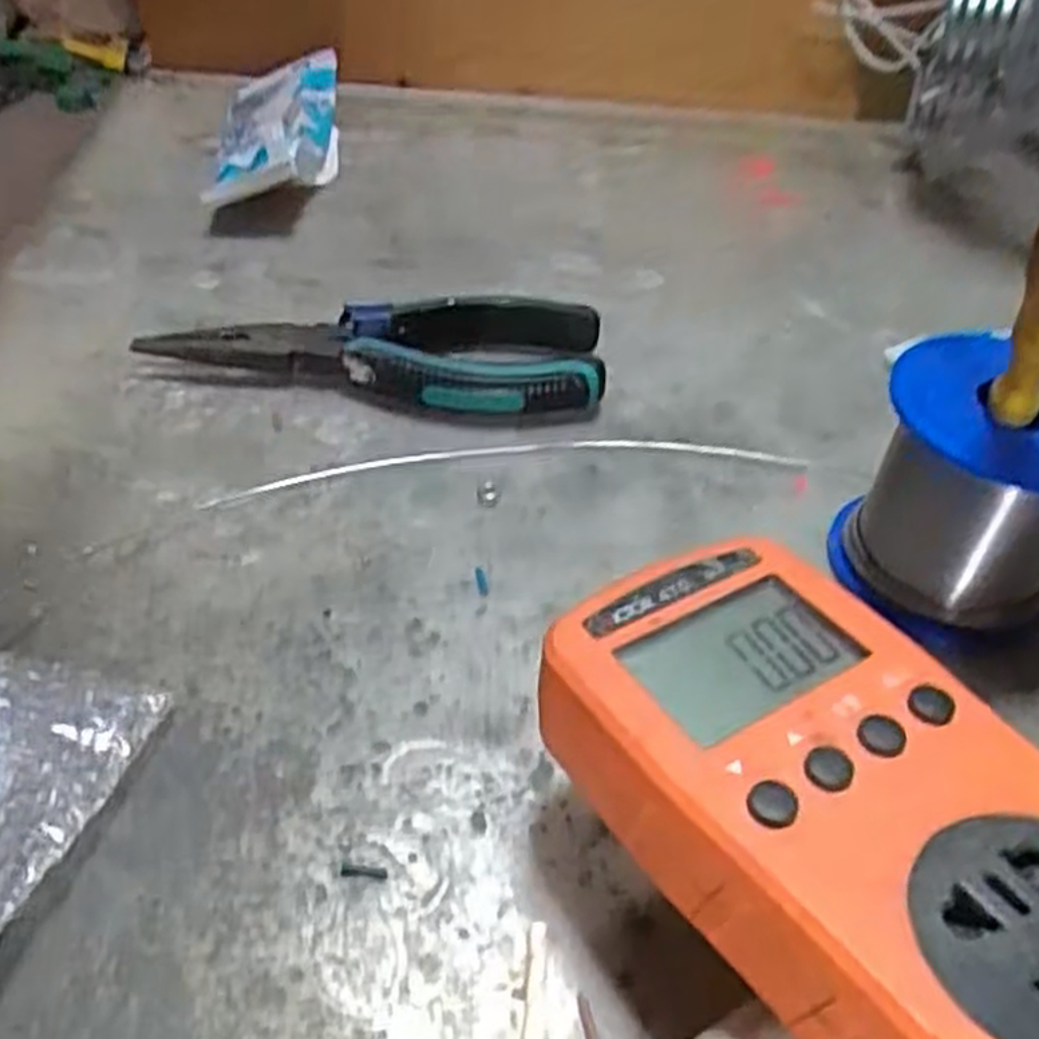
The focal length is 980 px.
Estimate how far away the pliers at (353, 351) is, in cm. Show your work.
Edge pixels: (129, 348), (595, 348)
Real size parallel to the image plane ≈ 16.5 cm
Size in pixels = 595 − 129 = 466 px
Distance = focal length × real size / size in pixels = 980 × 16.5 / 466 = 34.7 cm
